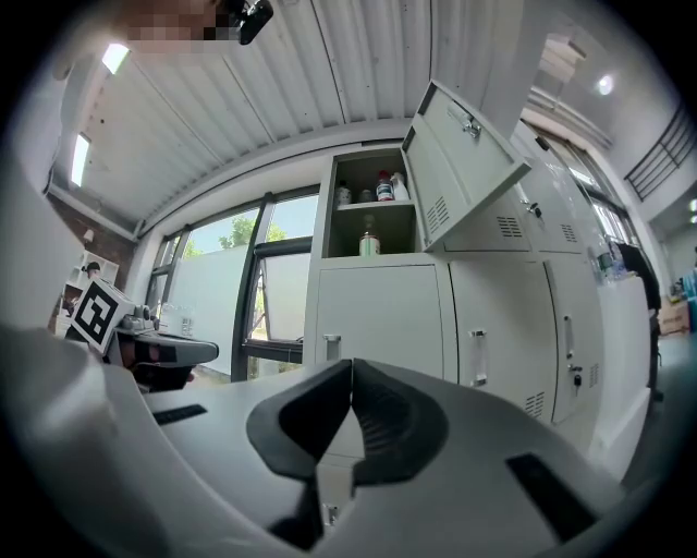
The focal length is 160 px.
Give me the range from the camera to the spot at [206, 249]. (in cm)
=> 171.9
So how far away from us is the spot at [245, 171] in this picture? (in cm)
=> 137.3
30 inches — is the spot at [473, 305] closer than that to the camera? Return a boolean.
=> true
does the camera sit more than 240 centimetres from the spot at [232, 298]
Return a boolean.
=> false
